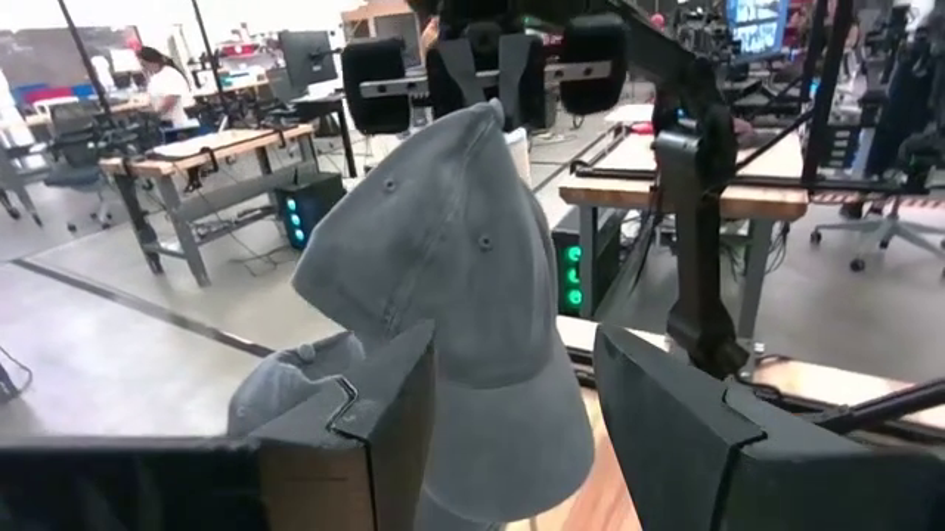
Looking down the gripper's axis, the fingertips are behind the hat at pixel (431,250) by 12.3 centimeters.
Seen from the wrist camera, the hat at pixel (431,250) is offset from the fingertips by 3.2 centimeters to the left.
